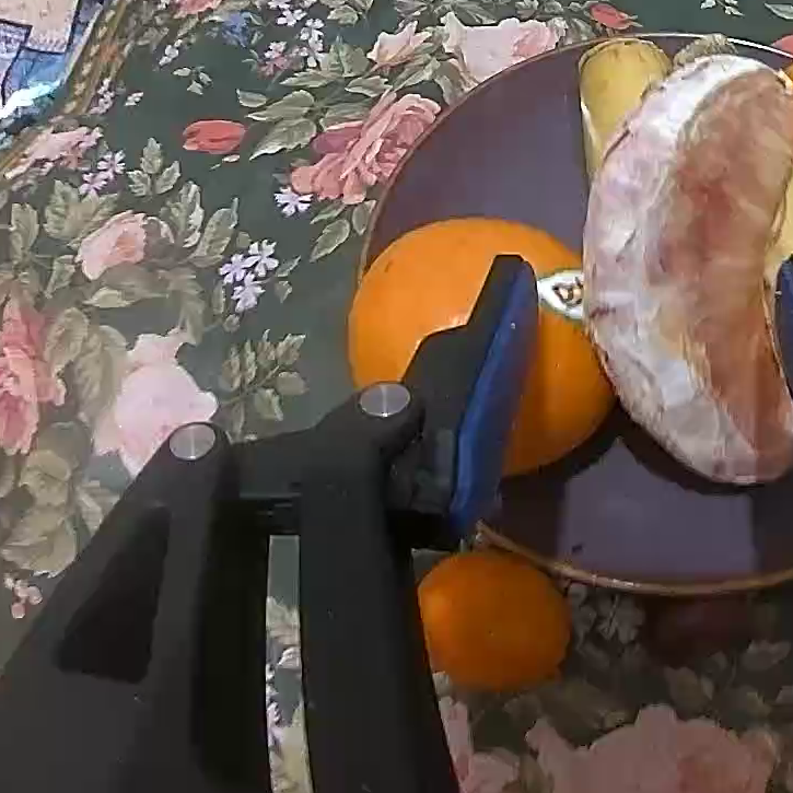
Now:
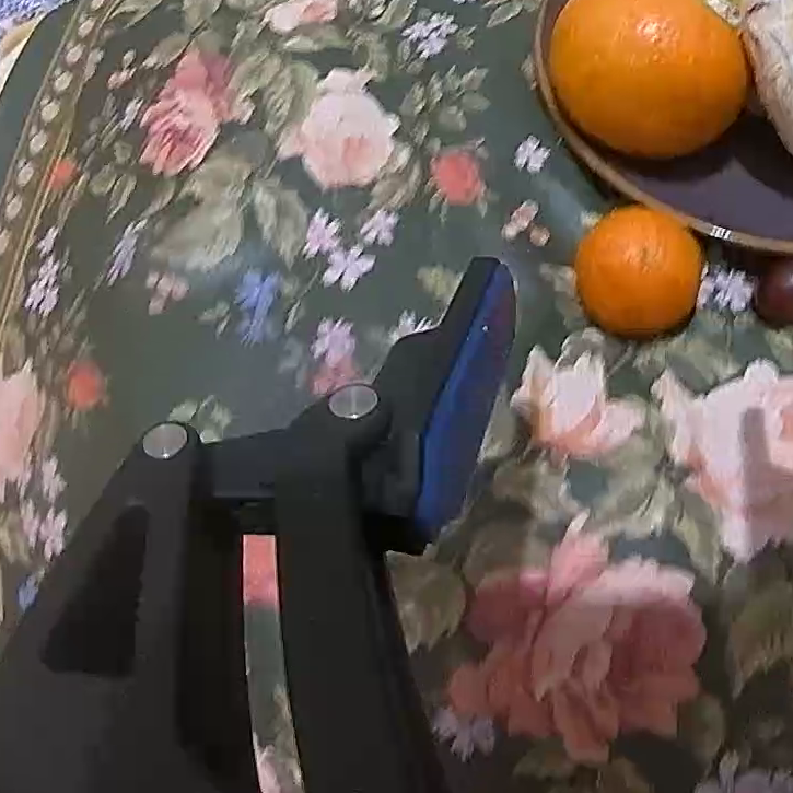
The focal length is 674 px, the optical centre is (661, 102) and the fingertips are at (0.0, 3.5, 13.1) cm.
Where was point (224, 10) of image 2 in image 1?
[43, 239]
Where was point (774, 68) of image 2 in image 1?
[636, 392]
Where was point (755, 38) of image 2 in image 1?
[604, 353]
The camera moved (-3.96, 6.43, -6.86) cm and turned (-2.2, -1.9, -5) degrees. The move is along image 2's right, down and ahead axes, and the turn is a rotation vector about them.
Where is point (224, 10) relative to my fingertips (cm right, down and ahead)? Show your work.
In image 1: (43, 239)
Lens distortion: too large to triangulate
Depth: about 24.3 cm
Right of the camera: about -18.7 cm
Down from the camera: about -4.0 cm
Offset = (right, down, depth) - fingertips = (-18.7, -4.0, 24.3) - (0.0, 3.5, 13.1) = (-18.7, -7.5, 11.2) cm
Would closing now pinch that exact spot? no
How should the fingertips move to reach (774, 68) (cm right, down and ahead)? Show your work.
In image 1: (636, 392)
Lens distortion: large, but it has little effect on this depth
Without the rotation = (636, 392) rotated by (2.2, 1.9, 5) degrees = (635, 359)
Parallax in y = 359 - 68 = 291 px
Pixels from centre = 359 - 102 = 257 px
Depth = (focal length * move down - pixels from centre * move ahead) / parallax = (674 * 6.43 - 257 * (-6.86)) / 291 = (4333.82 - (-1763.02)) / 291 = 6096.84 / 291 = 21.0 cm
Right of the camera = (x - centre x) * depth / focal length = (774 - 661) * 21.0 / 674 = 3.5 cm
Down from the camera = (y - centre y) * depth / focal length = (68 - 102) * 21.0 / 674 = -1.1 cm
Offset = (right, down, depth) - fingertips = (3.5, -1.1, 21.0) - (0.0, 3.5, 13.1) = (3.5, -4.6, 7.9) cm
Would closing now pinch that exact spot? no
